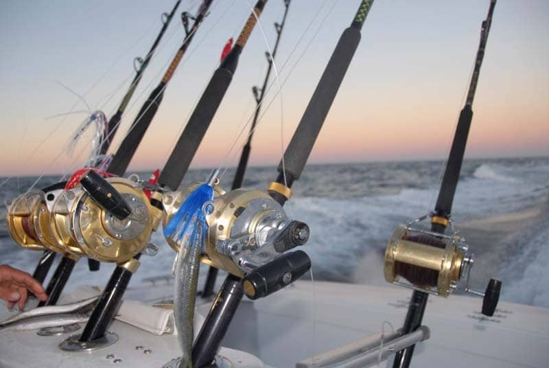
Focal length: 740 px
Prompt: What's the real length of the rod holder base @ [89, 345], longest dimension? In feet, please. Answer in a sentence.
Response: It comes to about 0.4 feet.

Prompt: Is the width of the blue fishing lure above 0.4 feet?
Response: No.

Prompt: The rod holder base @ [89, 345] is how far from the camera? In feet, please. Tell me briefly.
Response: About 4.4 feet from the camera.

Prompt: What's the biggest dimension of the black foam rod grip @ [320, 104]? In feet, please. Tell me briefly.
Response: Roughly 1.0 feet at its longest.

